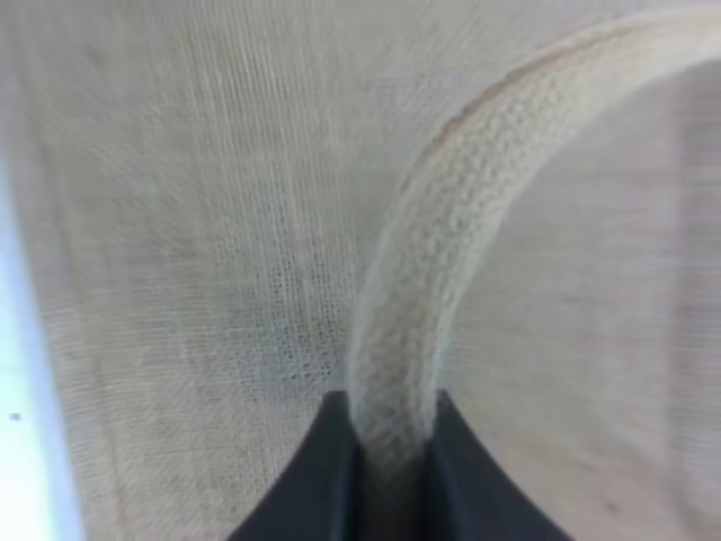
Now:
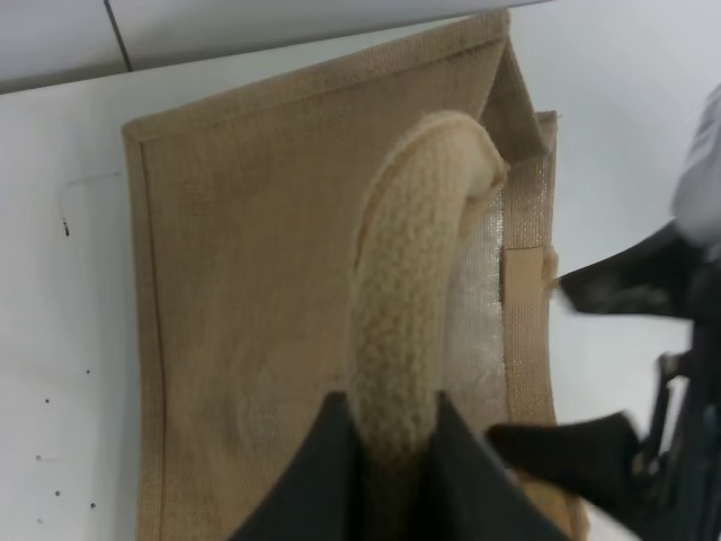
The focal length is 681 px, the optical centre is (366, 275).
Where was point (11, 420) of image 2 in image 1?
out of view
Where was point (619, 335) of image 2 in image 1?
out of view
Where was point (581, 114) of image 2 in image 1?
out of view
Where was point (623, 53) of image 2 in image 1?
out of view
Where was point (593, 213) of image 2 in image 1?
out of view
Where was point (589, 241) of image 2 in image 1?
out of view
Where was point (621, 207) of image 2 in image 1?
out of view
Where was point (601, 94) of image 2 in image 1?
out of view
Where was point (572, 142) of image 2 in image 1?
out of view
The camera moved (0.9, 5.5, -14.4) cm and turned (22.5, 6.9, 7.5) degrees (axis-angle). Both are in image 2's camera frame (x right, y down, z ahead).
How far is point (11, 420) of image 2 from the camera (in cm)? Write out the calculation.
Match in image 1: out of view, so can't triangulate
Depth ~ 38.4 cm
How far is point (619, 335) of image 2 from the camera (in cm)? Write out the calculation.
Match in image 1: out of view, so can't triangulate
Depth ~ 39.7 cm
